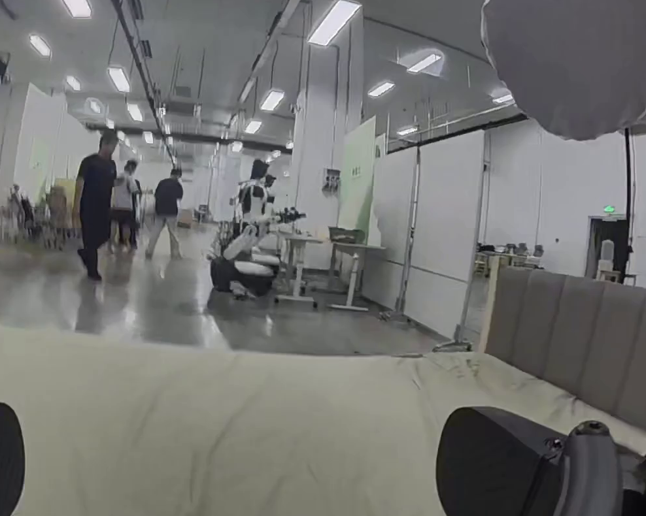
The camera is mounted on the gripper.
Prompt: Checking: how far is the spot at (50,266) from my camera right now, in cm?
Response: Around 382.4 cm.

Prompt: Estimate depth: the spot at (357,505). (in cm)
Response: Close to 49.9 cm.

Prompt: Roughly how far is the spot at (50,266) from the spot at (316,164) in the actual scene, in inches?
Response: My estimate is 183.0 in.

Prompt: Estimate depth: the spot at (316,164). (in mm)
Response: 6510 mm.

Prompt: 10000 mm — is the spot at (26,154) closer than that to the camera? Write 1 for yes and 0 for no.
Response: 1

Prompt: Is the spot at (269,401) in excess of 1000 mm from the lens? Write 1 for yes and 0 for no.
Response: 0

